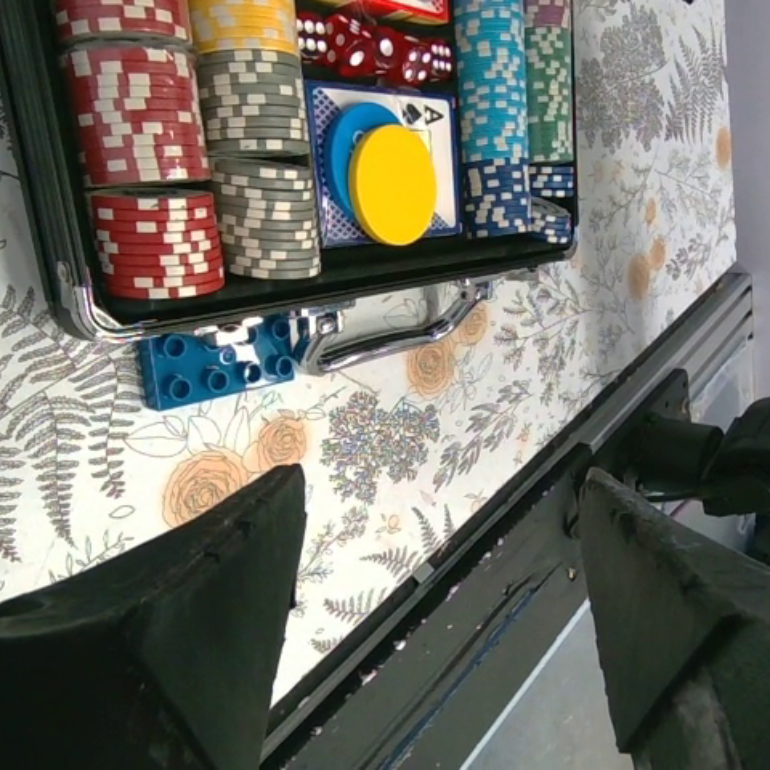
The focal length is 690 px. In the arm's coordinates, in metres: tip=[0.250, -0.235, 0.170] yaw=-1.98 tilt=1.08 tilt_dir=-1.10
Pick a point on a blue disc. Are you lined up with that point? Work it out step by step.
Blue disc: at (364, 116)
Where the gripper would land, going straight down: (105, 407)
Gap right in the picture ~ 0.094 m
Gap up in the picture ~ 0.114 m
Picture right, in the arm's axes = (cos(yaw), sin(yaw)) = (cos(-1.98), sin(-1.98)) = (-0.398, -0.917)
Picture up, in the arm's axes = (-sin(yaw), cos(yaw)) = (0.917, -0.398)
Move = gap right * picture right + gap up * picture up = 0.094 * (-0.398, -0.917) + 0.114 * (0.917, -0.398) = (0.067, -0.132) m
Target = tip + move = (0.250, -0.235) + (0.067, -0.132) = (0.317, -0.367) m
Distance to move = sqrt(0.067**2 + (-0.132)**2) = 0.148 m
Lined up (within 0.02 m)? 0.148 >= 0.02, so no
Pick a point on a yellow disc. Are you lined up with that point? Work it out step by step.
Yellow disc: at (393, 180)
Where the gripper would land, going straight down: (105, 407)
Gap right in the picture ~ 0.107 m
Gap up in the picture ~ 0.089 m
Picture right, in the arm's axes = (cos(yaw), sin(yaw)) = (cos(-1.98), sin(-1.98)) = (-0.398, -0.917)
Picture up, in the arm's axes = (-sin(yaw), cos(yaw)) = (0.917, -0.398)
Move = gap right * picture right + gap up * picture up = 0.107 * (-0.398, -0.917) + 0.089 * (0.917, -0.398) = (0.039, -0.134) m
Target = tip + move = (0.250, -0.235) + (0.039, -0.134) = (0.289, -0.369) m
Distance to move = sqrt(0.039**2 + (-0.134)**2) = 0.140 m
Lined up (within 0.02 m)? 0.140 >= 0.02, so no
